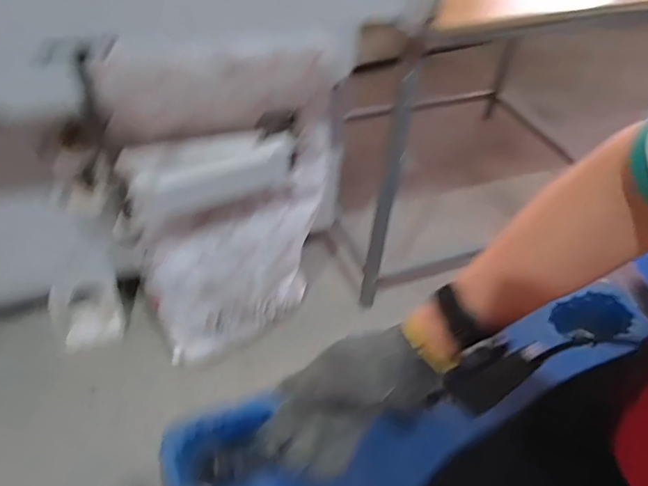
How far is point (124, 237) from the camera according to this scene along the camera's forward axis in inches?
36.35

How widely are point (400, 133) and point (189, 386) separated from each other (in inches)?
45.27

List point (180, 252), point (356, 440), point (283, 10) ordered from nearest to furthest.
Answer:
point (356, 440) < point (283, 10) < point (180, 252)

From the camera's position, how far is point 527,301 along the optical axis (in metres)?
0.36

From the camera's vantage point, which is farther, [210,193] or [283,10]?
[210,193]

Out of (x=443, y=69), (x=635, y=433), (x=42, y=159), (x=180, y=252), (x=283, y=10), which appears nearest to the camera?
(x=635, y=433)

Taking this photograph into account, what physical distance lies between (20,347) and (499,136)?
5.957ft

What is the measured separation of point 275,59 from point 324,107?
202 millimetres

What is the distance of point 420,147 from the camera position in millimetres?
1856

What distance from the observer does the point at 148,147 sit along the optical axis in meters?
0.94

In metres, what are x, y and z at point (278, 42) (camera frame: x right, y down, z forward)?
(-0.085, -0.370, 0.890)

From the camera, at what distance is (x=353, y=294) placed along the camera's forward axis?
4.572 feet

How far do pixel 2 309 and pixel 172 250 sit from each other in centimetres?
45.4

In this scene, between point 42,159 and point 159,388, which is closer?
point 42,159

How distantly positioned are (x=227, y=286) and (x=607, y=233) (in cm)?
91.1

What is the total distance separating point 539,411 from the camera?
2.199 ft

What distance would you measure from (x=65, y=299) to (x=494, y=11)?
5.537 ft

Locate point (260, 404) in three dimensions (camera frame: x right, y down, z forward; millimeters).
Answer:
(-139, 354, 1052)

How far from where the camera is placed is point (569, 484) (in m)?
0.64

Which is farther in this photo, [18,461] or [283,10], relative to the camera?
[18,461]

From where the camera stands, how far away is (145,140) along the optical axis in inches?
37.03

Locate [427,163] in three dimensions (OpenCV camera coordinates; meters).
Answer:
(0.374, -0.285, 1.740)

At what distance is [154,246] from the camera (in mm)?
1071
